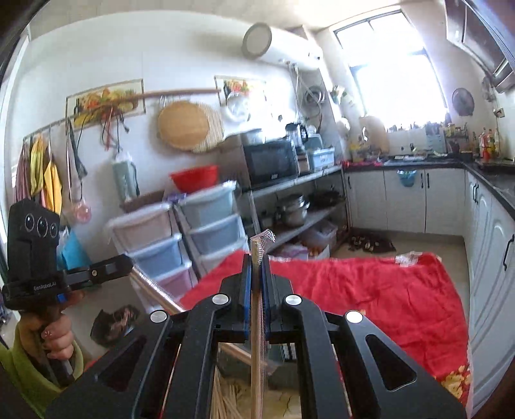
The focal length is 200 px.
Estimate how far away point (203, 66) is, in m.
1.26
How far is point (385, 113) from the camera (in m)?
1.72
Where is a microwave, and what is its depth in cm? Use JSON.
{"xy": [260, 165], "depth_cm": 117.5}
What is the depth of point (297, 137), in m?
1.45
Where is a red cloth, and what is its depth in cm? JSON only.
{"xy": [414, 303], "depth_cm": 29.9}
